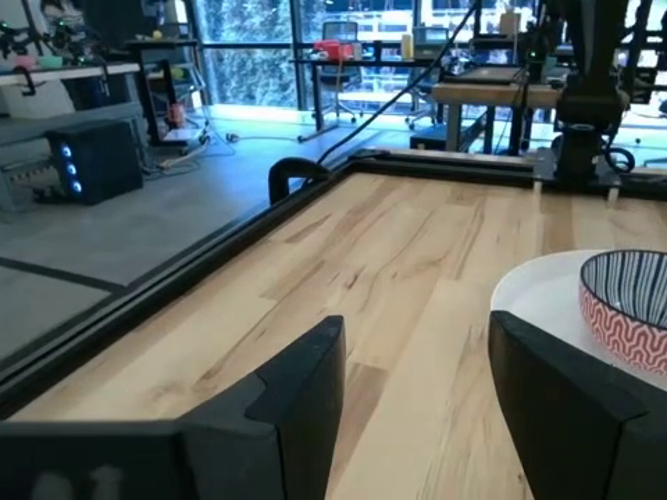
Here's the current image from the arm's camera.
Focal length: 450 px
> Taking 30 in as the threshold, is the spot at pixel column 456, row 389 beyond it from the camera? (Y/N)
N
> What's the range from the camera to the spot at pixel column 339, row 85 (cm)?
438.0 cm
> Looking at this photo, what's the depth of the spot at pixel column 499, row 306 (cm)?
36.2 cm
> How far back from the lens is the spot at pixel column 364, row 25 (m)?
4.121 m
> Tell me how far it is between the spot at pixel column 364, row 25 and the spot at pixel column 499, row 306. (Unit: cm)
430.9 cm
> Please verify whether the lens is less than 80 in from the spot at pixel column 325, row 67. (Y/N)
N
